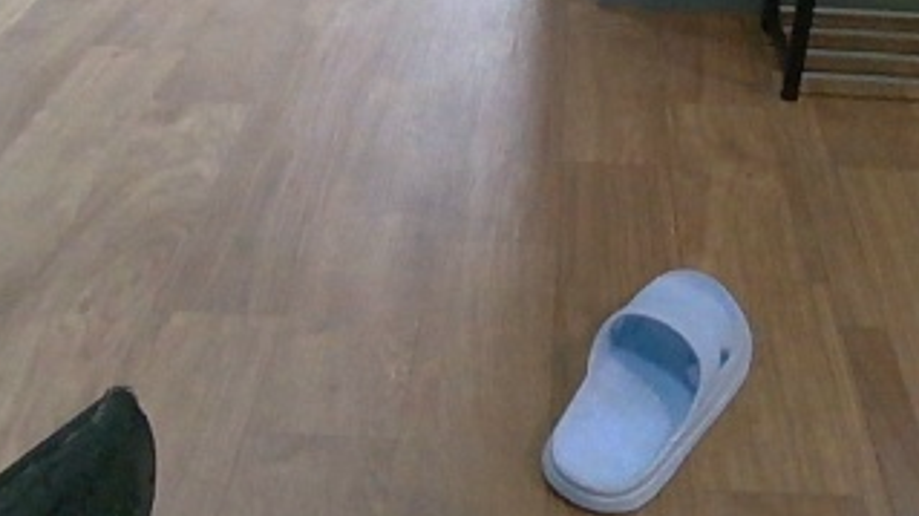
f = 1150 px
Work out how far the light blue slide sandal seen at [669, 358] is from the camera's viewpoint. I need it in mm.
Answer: The light blue slide sandal seen at [669, 358] sits about 787 millimeters away.
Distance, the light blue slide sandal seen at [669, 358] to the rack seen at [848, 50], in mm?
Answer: That's roughly 644 millimeters.
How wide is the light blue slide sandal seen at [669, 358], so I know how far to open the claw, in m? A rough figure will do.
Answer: My estimate is 0.10 meters.
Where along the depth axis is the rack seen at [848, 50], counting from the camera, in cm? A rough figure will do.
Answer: That's 130 centimeters.
